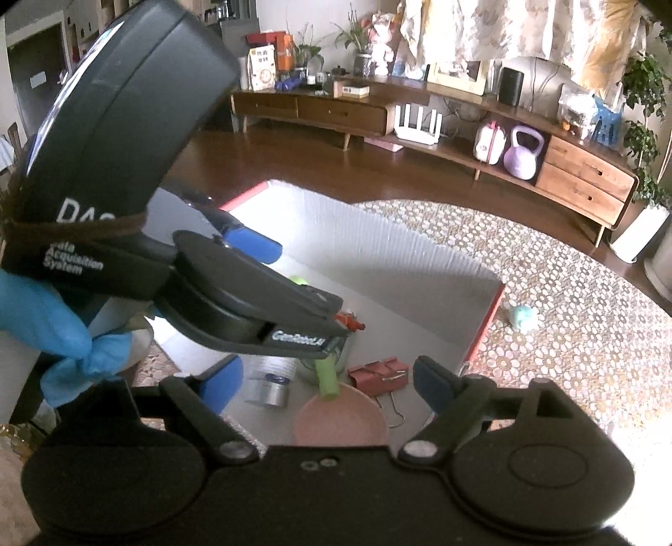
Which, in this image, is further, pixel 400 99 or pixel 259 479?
pixel 400 99

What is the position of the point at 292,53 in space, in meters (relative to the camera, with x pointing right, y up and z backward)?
(-0.255, 1.590, -1.697)

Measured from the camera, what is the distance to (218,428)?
0.063m

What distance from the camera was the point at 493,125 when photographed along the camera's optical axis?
1.243 m

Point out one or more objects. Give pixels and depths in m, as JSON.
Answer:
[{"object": "binder clip", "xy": [378, 374], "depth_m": 0.270}, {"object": "box", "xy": [378, 252], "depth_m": 0.310}, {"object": "pink disc", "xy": [340, 420], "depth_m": 0.243}, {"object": "silver tin", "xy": [269, 391], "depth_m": 0.248}, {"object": "green stick", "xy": [328, 378], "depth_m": 0.256}]

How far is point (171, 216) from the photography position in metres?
0.101

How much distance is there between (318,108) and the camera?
1.625 meters

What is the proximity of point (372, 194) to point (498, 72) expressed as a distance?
1012mm

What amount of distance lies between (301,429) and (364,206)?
1.201 ft

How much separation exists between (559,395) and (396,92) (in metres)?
1.784

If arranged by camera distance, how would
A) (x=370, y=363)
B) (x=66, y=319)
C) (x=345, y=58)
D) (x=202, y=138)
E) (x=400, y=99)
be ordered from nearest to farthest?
1. (x=66, y=319)
2. (x=370, y=363)
3. (x=400, y=99)
4. (x=345, y=58)
5. (x=202, y=138)

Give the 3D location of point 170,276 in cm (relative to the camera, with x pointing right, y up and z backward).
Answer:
(-4.7, 0.3, -8.3)

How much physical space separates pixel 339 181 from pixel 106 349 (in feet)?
5.099

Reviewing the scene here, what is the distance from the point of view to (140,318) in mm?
131

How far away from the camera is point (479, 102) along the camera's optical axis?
1.219 m

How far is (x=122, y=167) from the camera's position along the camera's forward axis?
5.5cm

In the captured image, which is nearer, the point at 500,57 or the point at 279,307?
the point at 279,307

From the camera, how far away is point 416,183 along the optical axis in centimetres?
152.9
